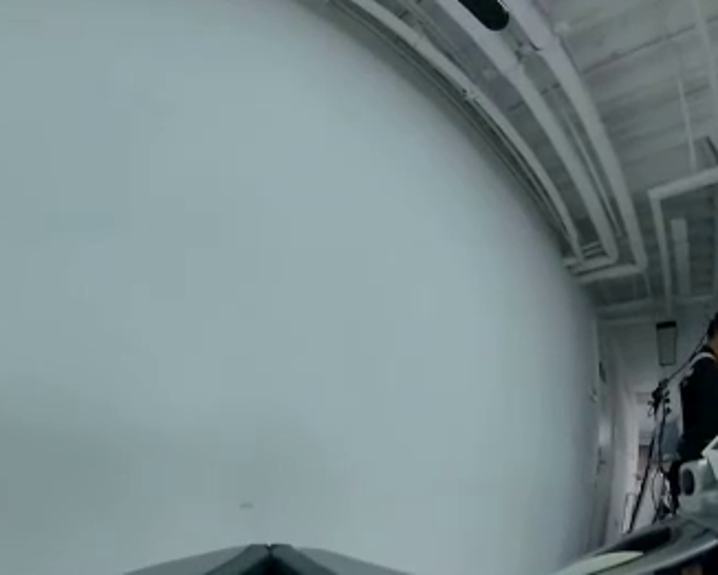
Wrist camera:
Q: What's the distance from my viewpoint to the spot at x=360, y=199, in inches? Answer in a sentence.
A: In this image, the depth of the spot at x=360, y=199 is roughly 33.5 inches.
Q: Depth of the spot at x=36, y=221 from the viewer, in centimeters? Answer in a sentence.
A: The spot at x=36, y=221 is at a depth of 34.6 centimeters.
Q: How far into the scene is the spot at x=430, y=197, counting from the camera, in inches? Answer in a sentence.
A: From the viewpoint of this photo, the spot at x=430, y=197 is 44.0 inches away.
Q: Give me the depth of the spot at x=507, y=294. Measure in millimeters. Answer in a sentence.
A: Along the camera's viewing axis, the spot at x=507, y=294 is 1358 millimeters out.
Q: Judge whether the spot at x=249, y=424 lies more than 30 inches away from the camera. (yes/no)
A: no
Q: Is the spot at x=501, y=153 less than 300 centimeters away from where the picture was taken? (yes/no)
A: yes
